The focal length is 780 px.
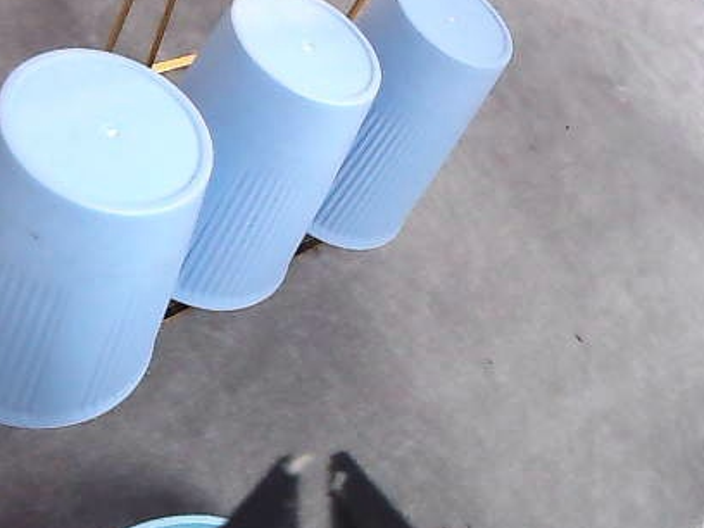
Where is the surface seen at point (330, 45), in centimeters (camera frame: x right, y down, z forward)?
(-0.7, -7.4, 26.9)

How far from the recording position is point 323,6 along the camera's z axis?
0.28 metres

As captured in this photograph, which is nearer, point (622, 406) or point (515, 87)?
point (622, 406)

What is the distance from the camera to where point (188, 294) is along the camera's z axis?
0.31m

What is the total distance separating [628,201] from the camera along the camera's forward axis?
1.955 ft

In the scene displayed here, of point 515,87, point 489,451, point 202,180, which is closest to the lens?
point 202,180

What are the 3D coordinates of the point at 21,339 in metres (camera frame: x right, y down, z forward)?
(-0.097, 0.022, 0.225)

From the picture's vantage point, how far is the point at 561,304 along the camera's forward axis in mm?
500

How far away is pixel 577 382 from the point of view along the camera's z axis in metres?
0.47

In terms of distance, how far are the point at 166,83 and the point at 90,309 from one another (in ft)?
0.22

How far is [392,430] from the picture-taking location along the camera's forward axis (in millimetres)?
388

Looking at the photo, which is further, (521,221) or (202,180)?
(521,221)

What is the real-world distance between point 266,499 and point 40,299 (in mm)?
134

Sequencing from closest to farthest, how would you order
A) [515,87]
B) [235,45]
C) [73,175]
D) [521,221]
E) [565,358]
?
[73,175]
[235,45]
[565,358]
[521,221]
[515,87]

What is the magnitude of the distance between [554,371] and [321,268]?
157mm

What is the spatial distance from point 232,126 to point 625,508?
1.048 ft

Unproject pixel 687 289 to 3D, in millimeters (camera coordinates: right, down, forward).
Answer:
(240, 18, 576)

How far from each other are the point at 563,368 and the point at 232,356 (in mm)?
213

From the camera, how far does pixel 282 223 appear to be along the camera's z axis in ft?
0.96

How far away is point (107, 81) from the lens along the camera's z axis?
213 mm

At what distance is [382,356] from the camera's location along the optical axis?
40.8cm

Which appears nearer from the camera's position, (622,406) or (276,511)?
(276,511)

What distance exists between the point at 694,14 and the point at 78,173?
2.587ft
